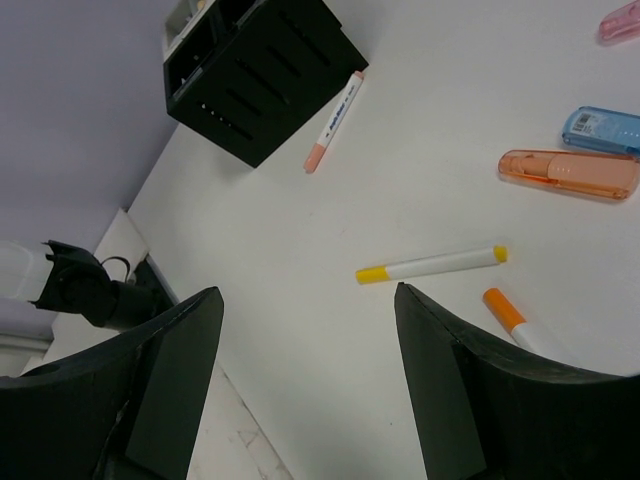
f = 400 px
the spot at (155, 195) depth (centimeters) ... 67.4
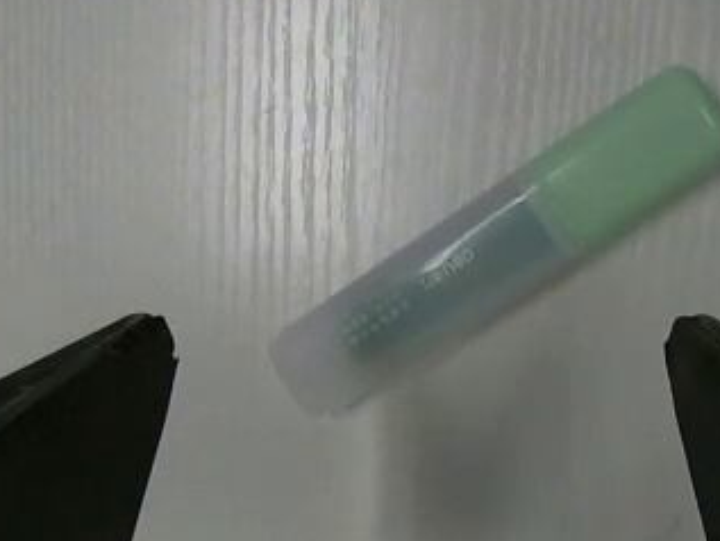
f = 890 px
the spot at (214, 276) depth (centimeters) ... 22.4
